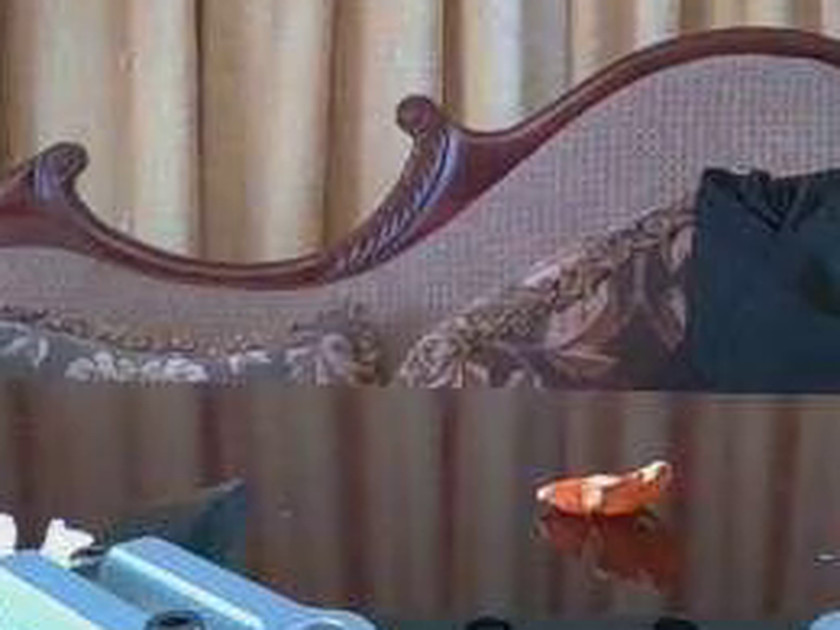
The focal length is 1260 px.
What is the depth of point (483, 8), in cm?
238.1
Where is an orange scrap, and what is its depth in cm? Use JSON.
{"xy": [579, 495], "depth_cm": 54.9}
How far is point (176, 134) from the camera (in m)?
2.401
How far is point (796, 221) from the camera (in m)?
1.358
